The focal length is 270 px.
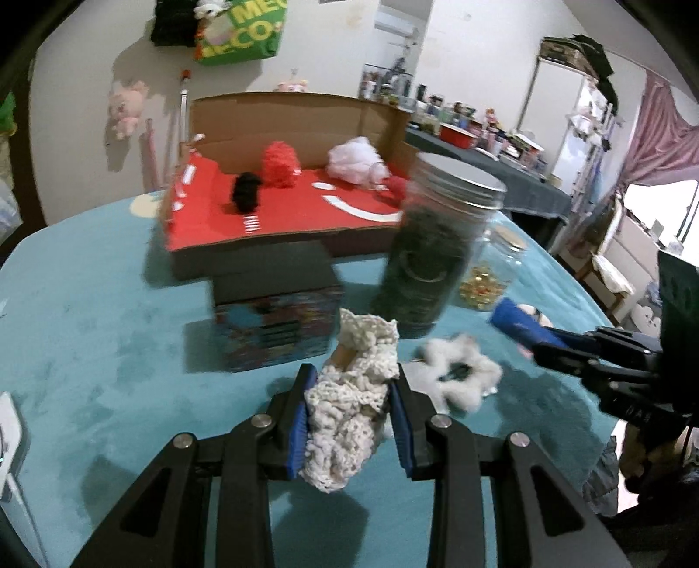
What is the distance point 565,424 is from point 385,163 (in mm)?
496

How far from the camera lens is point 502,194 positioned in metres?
0.125

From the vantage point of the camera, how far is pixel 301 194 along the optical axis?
1.117ft

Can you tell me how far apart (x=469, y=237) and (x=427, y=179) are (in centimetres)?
4.1

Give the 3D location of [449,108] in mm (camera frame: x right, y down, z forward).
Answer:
(574, -1127, 1171)

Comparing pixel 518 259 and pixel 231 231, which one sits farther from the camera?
pixel 231 231

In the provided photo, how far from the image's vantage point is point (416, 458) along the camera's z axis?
0.219 feet

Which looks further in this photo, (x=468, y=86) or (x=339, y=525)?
(x=468, y=86)

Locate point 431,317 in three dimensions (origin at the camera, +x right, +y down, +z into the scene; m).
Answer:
(0.060, 0.010, 0.189)

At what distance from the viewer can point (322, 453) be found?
88mm

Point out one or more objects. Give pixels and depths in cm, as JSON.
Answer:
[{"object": "white puff", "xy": [356, 160], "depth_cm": 36.0}, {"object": "red pompom", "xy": [280, 164], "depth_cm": 31.5}, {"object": "open cardboard box", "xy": [284, 219], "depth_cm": 28.4}, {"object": "black pompom", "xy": [246, 197], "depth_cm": 26.9}]

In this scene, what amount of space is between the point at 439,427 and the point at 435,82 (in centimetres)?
165.4

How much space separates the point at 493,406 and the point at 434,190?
0.156 metres

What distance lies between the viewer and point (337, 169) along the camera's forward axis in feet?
1.230

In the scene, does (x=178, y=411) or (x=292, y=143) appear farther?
(x=292, y=143)

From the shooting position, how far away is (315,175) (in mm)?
404

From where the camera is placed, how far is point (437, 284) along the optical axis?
16.4 centimetres

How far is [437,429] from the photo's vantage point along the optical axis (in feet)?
0.244
